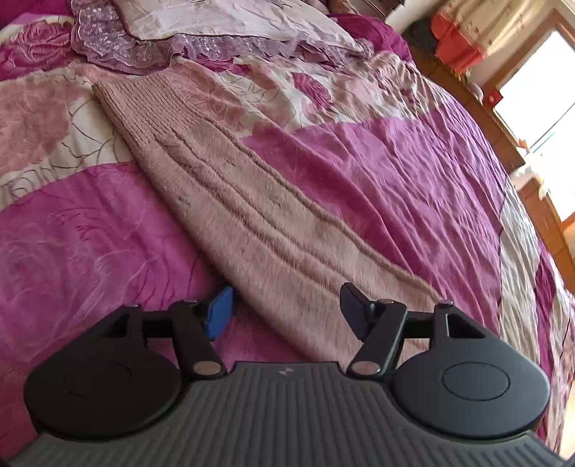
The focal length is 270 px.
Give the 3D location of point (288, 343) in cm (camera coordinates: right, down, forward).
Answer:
(0.1, 7.1, 15.2)

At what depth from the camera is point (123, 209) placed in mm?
136

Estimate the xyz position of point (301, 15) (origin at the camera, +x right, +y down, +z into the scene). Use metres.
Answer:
(0.031, -0.469, 0.462)

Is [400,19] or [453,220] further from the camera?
[400,19]

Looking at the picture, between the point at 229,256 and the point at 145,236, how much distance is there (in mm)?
51

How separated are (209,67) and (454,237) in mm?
442

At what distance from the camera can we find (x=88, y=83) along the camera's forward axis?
157 millimetres

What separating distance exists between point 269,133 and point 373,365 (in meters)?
0.233

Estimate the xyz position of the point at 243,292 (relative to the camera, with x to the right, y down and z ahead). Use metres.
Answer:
(-0.025, 0.039, 0.152)

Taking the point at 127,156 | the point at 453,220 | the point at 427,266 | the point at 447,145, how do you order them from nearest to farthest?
the point at 127,156 < the point at 427,266 < the point at 453,220 < the point at 447,145

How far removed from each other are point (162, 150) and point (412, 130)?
23.86 inches

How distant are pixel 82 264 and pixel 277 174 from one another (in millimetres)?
166

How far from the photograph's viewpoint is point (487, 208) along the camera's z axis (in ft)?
2.061

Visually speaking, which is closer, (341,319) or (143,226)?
(143,226)

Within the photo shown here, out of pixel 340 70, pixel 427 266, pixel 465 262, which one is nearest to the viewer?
pixel 427 266

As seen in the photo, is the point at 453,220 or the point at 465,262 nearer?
the point at 465,262

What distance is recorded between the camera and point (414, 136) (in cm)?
57.3

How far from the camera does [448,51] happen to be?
1.559 meters

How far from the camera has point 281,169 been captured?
9.64 inches

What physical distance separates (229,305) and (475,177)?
88.0cm

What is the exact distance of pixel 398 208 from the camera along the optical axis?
1.068 ft

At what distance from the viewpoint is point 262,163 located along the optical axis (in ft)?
0.732

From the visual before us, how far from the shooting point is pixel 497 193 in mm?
738
